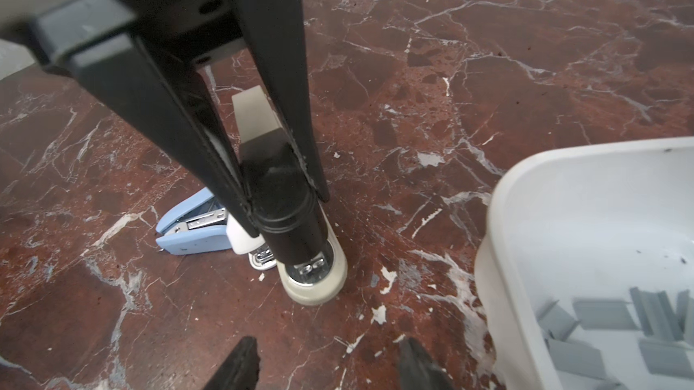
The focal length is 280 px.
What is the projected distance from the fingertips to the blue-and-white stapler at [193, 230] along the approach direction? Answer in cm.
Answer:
10.0 centimeters.
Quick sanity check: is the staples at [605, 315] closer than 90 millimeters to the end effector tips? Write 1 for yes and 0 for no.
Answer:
0
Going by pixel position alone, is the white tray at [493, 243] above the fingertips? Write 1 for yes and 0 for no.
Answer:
1.
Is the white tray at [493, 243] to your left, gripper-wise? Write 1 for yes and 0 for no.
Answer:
0
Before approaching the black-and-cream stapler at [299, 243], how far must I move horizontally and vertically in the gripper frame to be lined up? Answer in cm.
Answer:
0.9 centimeters left; 2.2 centimeters up.
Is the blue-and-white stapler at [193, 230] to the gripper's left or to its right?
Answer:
Left.
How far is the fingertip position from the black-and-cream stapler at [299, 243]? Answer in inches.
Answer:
1.4 inches.
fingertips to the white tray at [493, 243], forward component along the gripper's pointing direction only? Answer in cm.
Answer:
3.5 centimeters.
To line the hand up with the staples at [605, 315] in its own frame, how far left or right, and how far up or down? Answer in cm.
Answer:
15.7 centimeters right; 3.7 centimeters down.
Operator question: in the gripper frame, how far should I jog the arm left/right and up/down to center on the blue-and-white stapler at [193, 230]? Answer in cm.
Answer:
8.9 centimeters left; 2.1 centimeters down.
